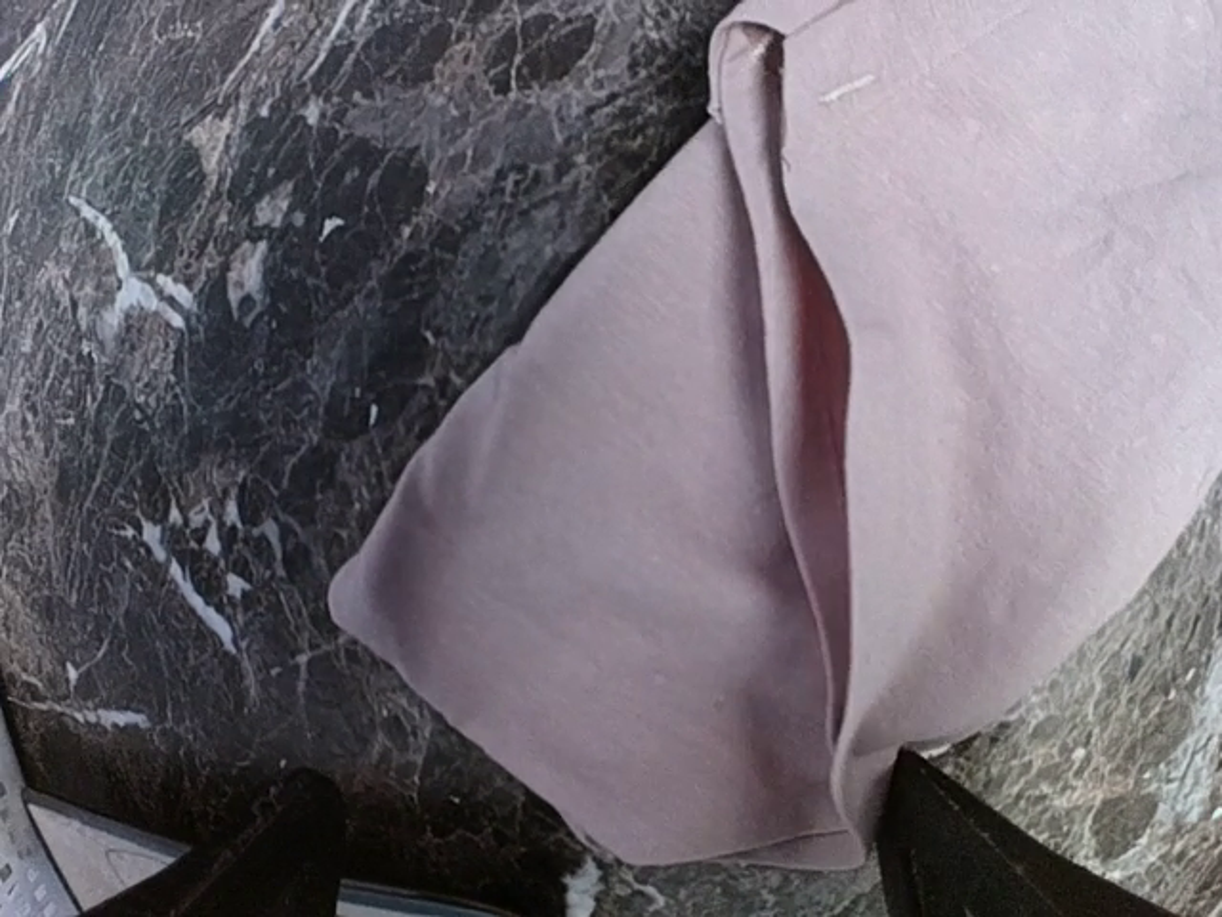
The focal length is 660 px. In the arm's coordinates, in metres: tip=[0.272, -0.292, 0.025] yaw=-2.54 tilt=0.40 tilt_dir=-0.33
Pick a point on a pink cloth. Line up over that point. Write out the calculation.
Pink cloth: at (766, 524)
Where the gripper would land: (620, 786)
Error right in the picture ≈ 0.022 m
Error up in the picture ≈ 0.046 m
Picture right, in the arm's axes = (cos(yaw), sin(yaw)) = (cos(-2.54), sin(-2.54)) = (-0.824, -0.566)
Picture up, in the arm's axes = (-sin(yaw), cos(yaw)) = (0.566, -0.824)
Move = error right · picture right + error up · picture up = 0.022 · (-0.824, -0.566) + 0.046 · (0.566, -0.824) = (0.008, -0.050) m
New position = tip + move = (0.272, -0.292) + (0.008, -0.050) = (0.280, -0.342) m
Length of the move = √(0.008² + (-0.050)²) = 0.051 m
Lined up before moving (within 0.02 m)? 0.051 ≥ 0.02, so no
